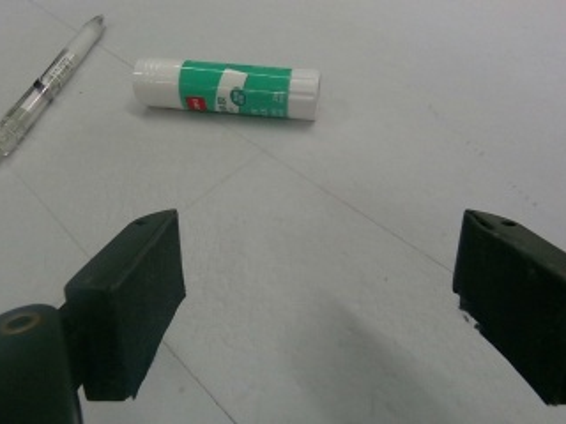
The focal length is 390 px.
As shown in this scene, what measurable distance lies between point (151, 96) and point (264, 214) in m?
0.094

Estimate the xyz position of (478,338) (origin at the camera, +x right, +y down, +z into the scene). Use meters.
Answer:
(0.070, 0.045, 0.136)

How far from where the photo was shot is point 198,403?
0.124 metres

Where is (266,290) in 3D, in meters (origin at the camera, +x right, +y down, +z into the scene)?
(-0.006, 0.030, 0.148)

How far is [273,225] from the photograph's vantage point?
0.166 m

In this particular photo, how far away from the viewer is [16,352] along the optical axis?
0.184 feet

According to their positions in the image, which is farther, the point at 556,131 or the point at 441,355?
the point at 556,131

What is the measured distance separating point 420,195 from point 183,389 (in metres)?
0.126

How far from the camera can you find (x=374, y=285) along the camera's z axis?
149 millimetres

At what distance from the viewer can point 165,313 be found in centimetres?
8.7

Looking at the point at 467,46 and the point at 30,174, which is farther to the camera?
the point at 467,46

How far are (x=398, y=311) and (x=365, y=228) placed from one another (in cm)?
3.8

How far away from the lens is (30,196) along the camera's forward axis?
17.8 cm

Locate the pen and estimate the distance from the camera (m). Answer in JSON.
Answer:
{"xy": [43, 90], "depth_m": 0.215}

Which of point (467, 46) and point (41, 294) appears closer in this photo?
point (41, 294)

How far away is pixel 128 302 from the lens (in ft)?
0.227

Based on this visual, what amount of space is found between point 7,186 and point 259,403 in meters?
0.155

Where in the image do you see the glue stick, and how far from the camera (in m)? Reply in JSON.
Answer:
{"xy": [225, 90], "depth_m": 0.193}

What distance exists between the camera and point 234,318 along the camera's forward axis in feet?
0.464
